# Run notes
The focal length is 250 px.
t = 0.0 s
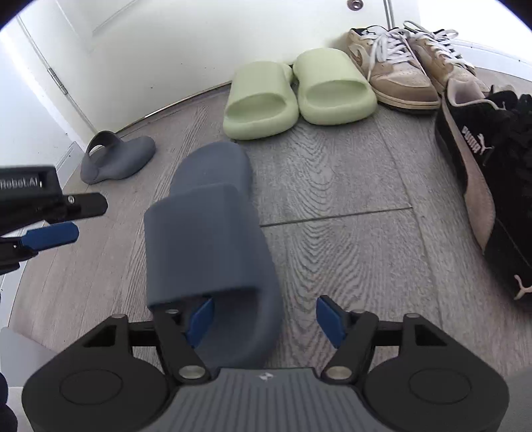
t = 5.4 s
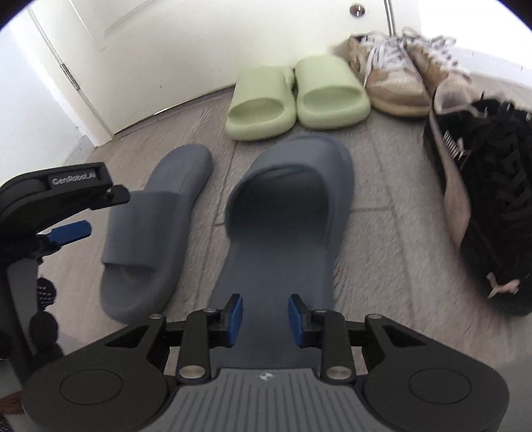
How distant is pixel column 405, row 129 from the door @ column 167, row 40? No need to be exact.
about 52 centimetres
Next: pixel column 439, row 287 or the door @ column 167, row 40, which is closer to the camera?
pixel column 439, row 287
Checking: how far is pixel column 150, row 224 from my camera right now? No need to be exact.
about 24 centimetres
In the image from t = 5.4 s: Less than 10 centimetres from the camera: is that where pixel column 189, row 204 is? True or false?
false
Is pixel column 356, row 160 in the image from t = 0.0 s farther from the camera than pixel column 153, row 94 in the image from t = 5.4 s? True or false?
false
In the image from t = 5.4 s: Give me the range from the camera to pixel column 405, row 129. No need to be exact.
about 28 centimetres
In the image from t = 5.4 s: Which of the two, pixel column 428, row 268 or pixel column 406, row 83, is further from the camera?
pixel column 406, row 83
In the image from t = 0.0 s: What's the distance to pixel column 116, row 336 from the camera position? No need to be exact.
about 7 centimetres
